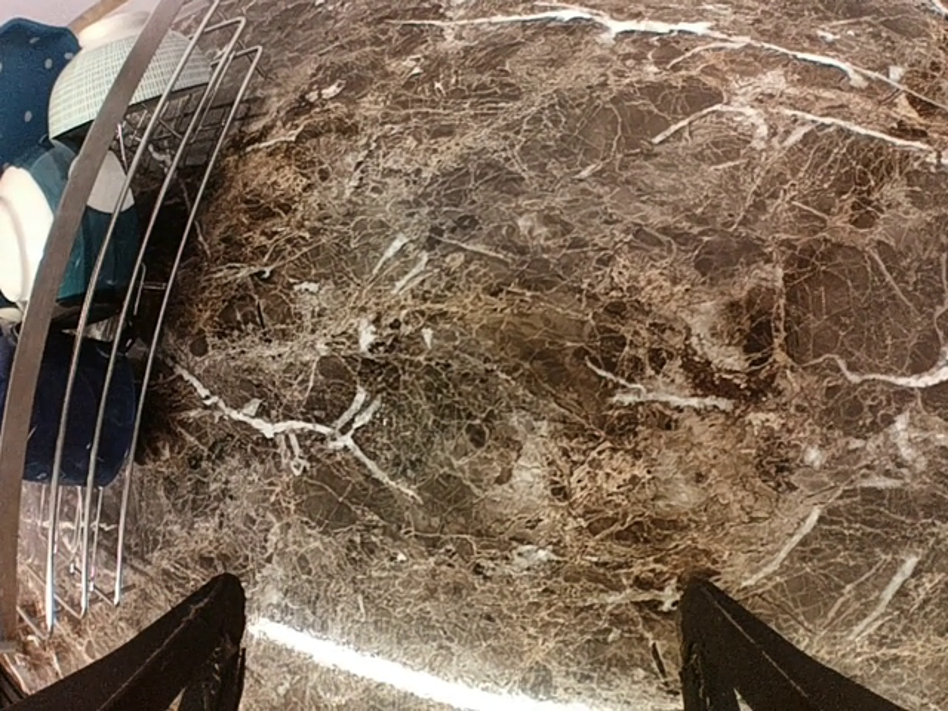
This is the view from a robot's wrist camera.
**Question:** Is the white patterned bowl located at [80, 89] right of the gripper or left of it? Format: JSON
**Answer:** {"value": "left"}

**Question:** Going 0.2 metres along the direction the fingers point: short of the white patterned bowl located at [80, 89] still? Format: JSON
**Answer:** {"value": false}

